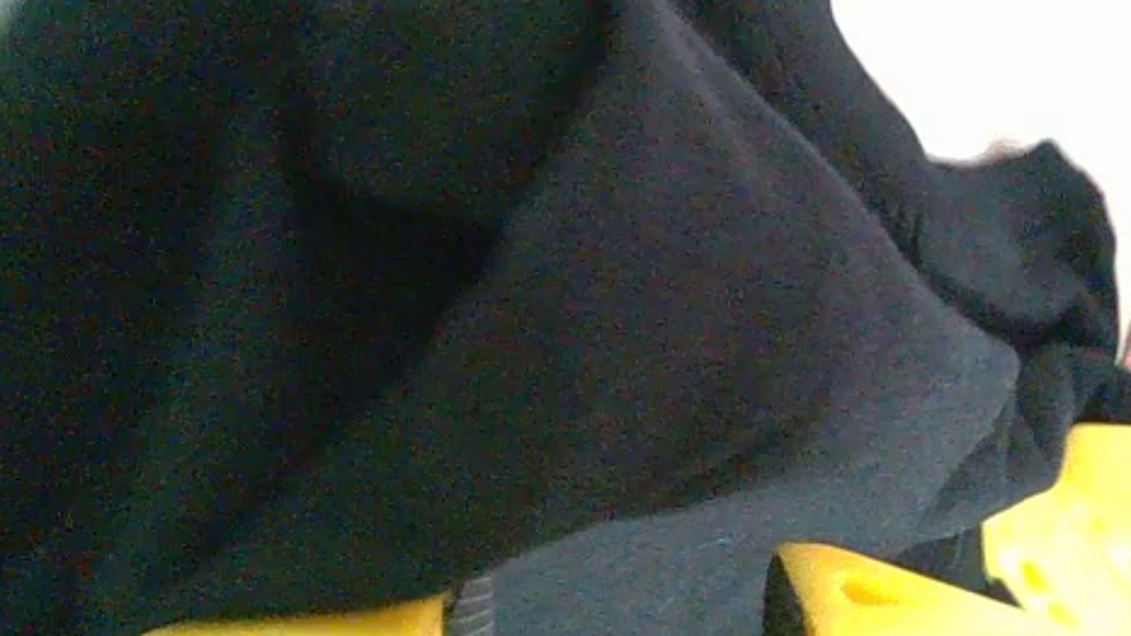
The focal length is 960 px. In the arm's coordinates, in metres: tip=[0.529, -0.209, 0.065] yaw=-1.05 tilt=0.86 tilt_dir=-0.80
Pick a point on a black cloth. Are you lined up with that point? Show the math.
Black cloth: pixel (418, 200)
Spot straight below the gripper: (364, 441)
Gap right in the picture ≈ -0.001 m
Gap up in the picture ≈ 0.034 m
Picture right, in the arm's axes = (cos(yaw), sin(yaw)) = (cos(-1.05), sin(-1.05)) = (0.498, -0.867)
Picture up, in the arm's axes = (-sin(yaw), cos(yaw)) = (0.867, 0.498)
Move = gap right * picture right + gap up * picture up = -0.001 * (0.498, -0.867) + 0.034 * (0.867, 0.498) = (0.029, 0.018) m
New position = tip + move = (0.529, -0.209) + (0.029, 0.018) = (0.558, -0.191) m
Distance to move = sqrt(0.029^2 + 0.018^2) = 0.034 m
Lined up (within 0.02 m)? 0.034 >= 0.02, so no
